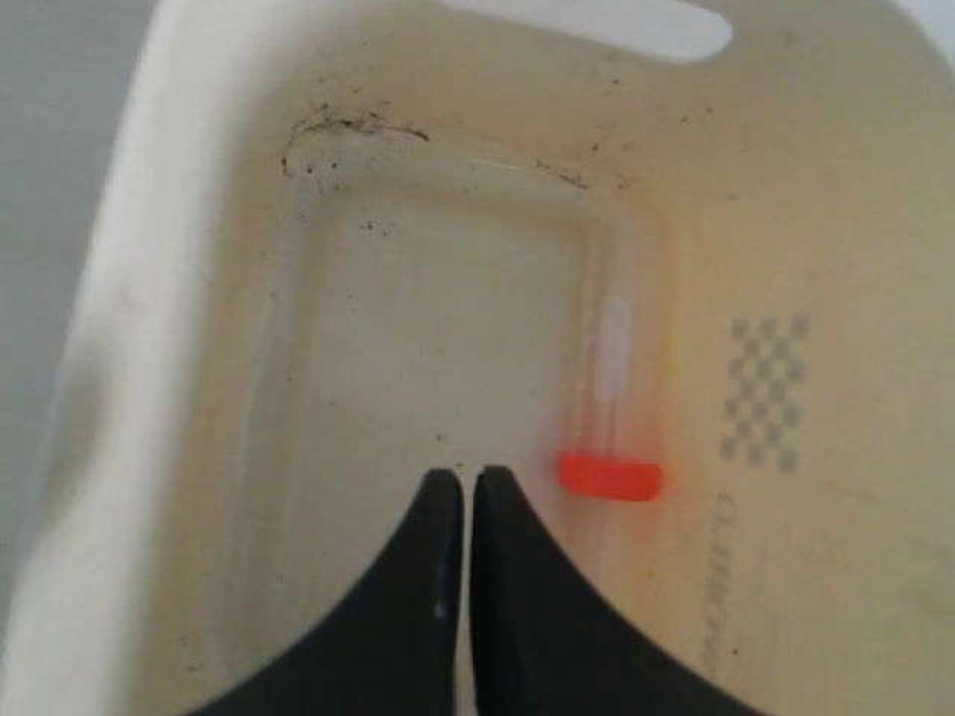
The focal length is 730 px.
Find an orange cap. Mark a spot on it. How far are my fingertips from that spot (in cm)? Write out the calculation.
Where the fingertips would meet: at (471, 522), depth ≈ 12.0 cm
Orange cap: at (611, 475), depth ≈ 25.4 cm
Forward = object depth - fingertip depth = 25.4 - 12.0 = 13.4 cm
Right of the fingertips ≈ 4.8 cm
Down from the fingertips ≈ 1.9 cm
Distance = √(forward² + right² + down²) = √(13.4² + 4.8² + 1.9²) = 14.4 cm
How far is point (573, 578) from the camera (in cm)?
8.5
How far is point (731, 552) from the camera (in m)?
0.224
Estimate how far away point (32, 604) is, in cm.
11.2
